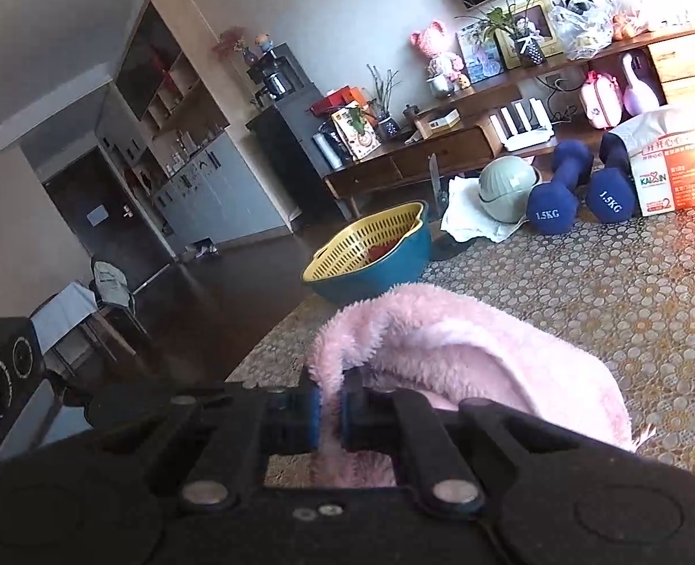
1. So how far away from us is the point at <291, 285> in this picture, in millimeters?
The camera is 2365 mm from the point at <291, 285>.
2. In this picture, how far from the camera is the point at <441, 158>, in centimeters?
About 193.5 cm from the camera.
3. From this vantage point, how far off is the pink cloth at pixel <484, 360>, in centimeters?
Its depth is about 12.5 cm.
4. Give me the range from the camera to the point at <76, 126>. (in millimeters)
The depth is 3972 mm.
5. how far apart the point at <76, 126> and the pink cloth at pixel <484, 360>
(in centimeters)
approx 531.0 cm
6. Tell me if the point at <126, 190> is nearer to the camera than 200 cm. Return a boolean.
false
